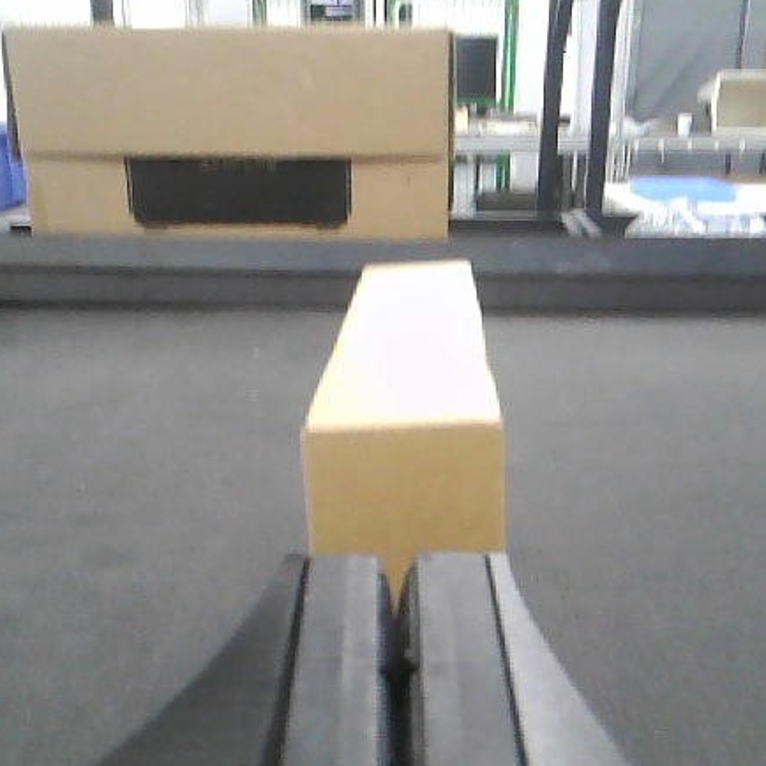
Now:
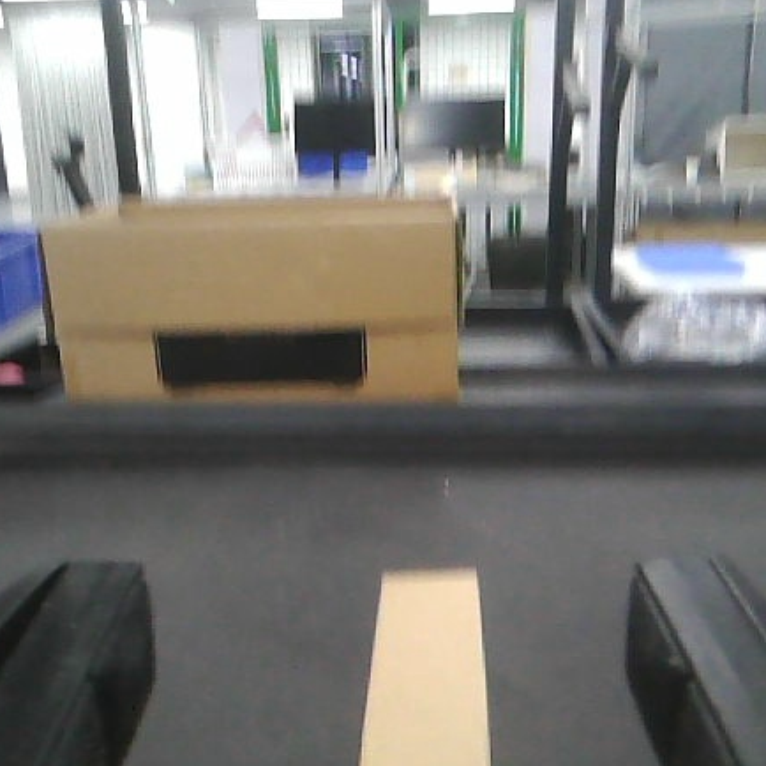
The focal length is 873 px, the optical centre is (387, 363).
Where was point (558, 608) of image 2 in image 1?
[549, 408]
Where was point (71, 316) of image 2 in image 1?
[36, 132]
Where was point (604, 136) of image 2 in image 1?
[603, 24]
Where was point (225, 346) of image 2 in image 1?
[201, 180]
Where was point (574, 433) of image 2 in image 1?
[567, 278]
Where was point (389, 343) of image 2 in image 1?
[375, 177]
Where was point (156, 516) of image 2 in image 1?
[123, 340]
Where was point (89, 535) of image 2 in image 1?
[51, 353]
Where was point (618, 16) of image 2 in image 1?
out of view
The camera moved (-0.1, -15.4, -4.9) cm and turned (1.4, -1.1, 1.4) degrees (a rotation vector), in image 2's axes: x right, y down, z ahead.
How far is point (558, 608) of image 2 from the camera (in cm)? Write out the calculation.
Match in image 1: (549, 408)
Lens distortion: small
With the camera's turn undone = (549, 408) rotated by (-1.4, 1.1, -1.4) degrees = (568, 425)
Shift in y = 425 - 608 = -183 px
Pixels from centre = 425 - 363 = 62 px
Depth = (focal length × move down - pixels from centre × move ahead) / shift = (873 × (-15.4) - 62 × (-4.9)) / (-183) = (-13444.2 - (-303.8)) / (-183) = -13140.4 / (-183) = 71.8 cm
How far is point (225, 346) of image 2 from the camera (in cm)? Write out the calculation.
Match in image 1: (201, 180)
Lens distortion: small
With the camera's turn undone = (201, 180) rotated by (-1.4, 1.1, -1.4) degrees = (215, 207)
Shift in y = 207 - 346 = -139 px
Pixels from centre = 207 - 363 = -156 px
Depth = (focal length × move down - pixels from centre × move ahead) / shift = (873 × (-15.4) - (-156) × (-4.9)) / (-139) = (-13444.2 - 764.4) / (-139) = -14208.6 / (-139) = 102.2 cm
